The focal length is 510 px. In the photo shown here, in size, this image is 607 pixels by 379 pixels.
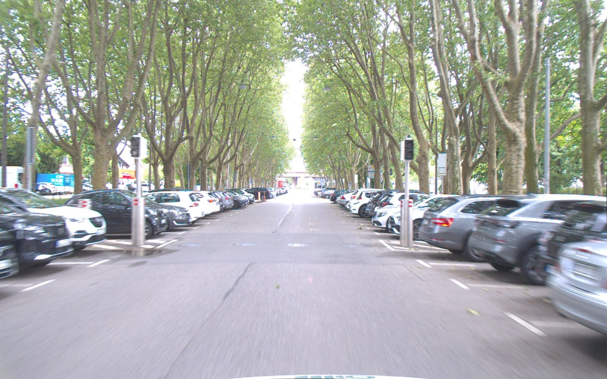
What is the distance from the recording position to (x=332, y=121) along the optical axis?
61993mm

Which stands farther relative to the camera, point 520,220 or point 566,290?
point 520,220

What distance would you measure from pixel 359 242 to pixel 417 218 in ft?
7.78

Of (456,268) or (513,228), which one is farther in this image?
(456,268)

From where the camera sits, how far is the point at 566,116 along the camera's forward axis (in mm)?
39650

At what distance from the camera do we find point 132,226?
637 inches

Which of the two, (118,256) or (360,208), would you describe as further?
(360,208)

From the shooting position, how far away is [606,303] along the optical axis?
4.53m

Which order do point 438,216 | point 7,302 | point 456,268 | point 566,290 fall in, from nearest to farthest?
point 566,290 < point 7,302 < point 456,268 < point 438,216

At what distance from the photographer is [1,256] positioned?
7.27 meters

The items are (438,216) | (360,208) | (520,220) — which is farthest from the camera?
(360,208)

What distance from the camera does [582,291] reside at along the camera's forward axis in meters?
4.88

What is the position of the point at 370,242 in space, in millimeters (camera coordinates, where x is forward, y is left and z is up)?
(15135, -1832, -1581)

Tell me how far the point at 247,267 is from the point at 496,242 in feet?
15.2

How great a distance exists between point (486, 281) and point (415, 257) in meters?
3.02

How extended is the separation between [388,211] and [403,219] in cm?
463

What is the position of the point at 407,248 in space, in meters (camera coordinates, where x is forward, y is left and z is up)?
(13.94, -2.71, -1.60)

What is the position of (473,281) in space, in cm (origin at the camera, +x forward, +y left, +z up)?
(869, -281, -154)

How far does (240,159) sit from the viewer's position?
76.5 metres

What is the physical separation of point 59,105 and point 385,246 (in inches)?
1510

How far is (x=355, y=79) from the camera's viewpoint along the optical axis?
169 feet

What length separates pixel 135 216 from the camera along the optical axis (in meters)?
14.3

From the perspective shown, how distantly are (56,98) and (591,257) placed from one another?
45.1m
